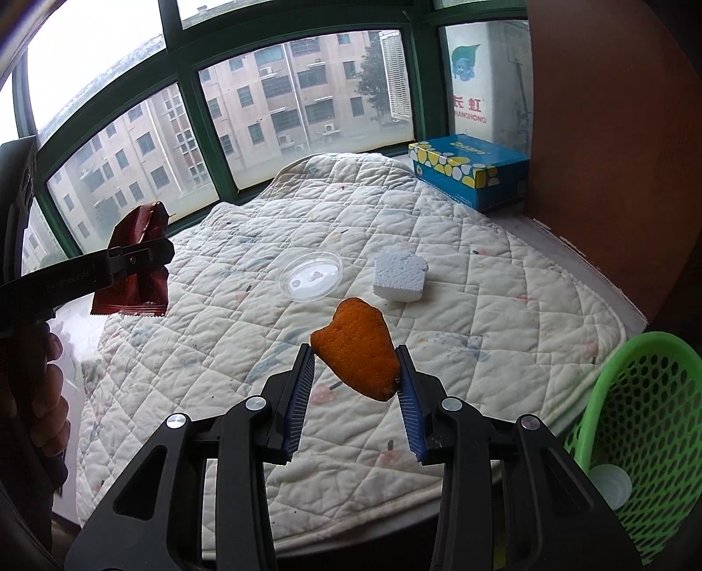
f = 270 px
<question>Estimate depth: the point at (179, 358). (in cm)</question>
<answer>30.5 cm</answer>
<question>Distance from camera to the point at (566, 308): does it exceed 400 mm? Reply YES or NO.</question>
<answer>NO</answer>
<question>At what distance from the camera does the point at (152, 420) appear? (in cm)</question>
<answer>23.5 cm</answer>
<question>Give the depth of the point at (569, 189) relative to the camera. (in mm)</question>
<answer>282 mm</answer>
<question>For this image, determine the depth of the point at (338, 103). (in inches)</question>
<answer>24.5 in</answer>
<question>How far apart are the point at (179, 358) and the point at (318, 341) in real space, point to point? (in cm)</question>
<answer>29.6 cm</answer>
